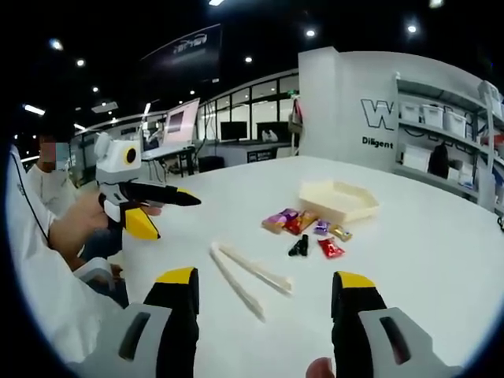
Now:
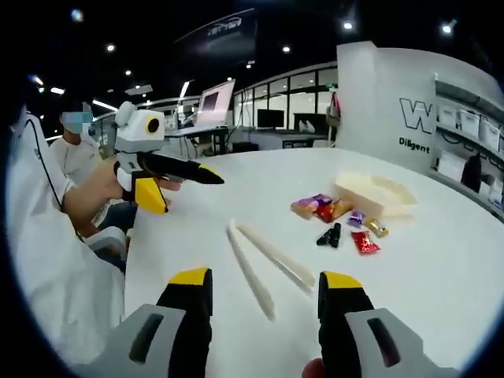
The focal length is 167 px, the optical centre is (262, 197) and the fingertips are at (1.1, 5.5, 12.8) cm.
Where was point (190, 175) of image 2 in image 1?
[169, 199]
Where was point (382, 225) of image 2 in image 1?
[346, 230]
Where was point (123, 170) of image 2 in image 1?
[110, 202]
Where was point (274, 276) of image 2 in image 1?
[257, 286]
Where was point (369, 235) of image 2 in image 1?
[334, 241]
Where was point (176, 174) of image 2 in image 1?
[156, 200]
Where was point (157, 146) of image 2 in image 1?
[136, 175]
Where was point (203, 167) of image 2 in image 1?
[181, 191]
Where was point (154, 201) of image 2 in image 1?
[146, 229]
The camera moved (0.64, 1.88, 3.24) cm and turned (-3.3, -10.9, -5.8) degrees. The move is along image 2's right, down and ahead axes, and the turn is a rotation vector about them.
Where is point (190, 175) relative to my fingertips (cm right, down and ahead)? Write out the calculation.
In image 1: (169, 199)
Lens distortion: too large to triangulate
Depth by eye ≈ 24.2 cm
Right of the camera ≈ -11.3 cm
Down from the camera ≈ -3.5 cm
From the fingertips = (right, down, depth) − fingertips = (-11.3, -3.5, 24.2) − (1.1, 5.5, 12.8) = (-12.4, -9.0, 11.4) cm
Between the fingers? no
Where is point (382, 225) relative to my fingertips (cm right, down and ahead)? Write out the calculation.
In image 1: (346, 230)
Lens distortion: too large to triangulate
Depth by eye ≈ 21.1 cm
Right of the camera ≈ 19.0 cm
Down from the camera ≈ 4.5 cm
From the fingertips = (right, down, depth) − fingertips = (19.0, 4.5, 21.1) − (1.1, 5.5, 12.8) = (17.9, -1.0, 8.3) cm
Between the fingers? no
